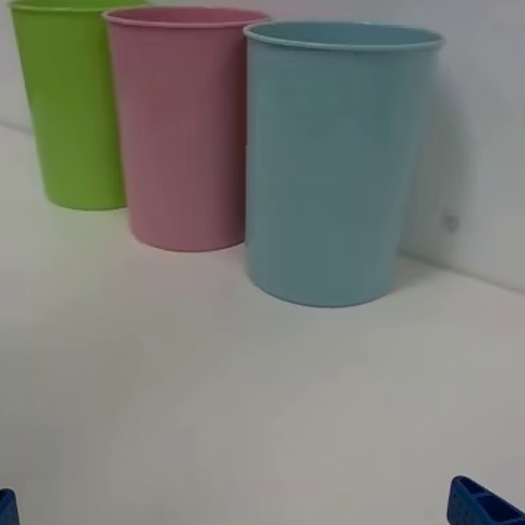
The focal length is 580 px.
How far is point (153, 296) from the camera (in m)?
0.54
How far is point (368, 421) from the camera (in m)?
0.41
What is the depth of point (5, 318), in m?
0.51
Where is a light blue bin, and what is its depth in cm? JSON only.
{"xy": [335, 135], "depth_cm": 44.2}
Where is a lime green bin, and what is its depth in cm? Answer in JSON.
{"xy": [66, 66], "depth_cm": 61.2}
